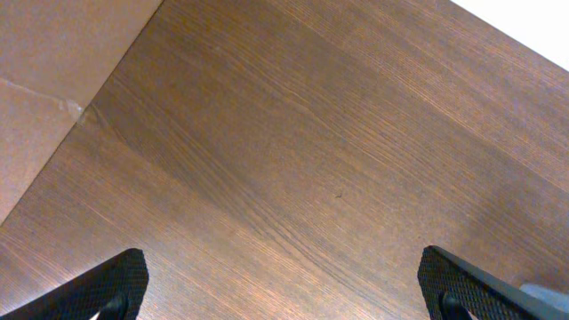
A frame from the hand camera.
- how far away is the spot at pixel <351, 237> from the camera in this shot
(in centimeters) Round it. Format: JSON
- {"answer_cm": 38}
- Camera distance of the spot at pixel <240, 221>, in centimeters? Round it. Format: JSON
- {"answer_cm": 38}
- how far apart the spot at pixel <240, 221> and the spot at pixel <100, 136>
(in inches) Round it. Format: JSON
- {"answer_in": 9}
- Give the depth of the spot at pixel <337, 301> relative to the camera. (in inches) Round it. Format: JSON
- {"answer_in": 15}
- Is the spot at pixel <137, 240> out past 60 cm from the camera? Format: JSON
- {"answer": false}
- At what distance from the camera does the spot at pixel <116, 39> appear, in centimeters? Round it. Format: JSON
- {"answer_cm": 41}
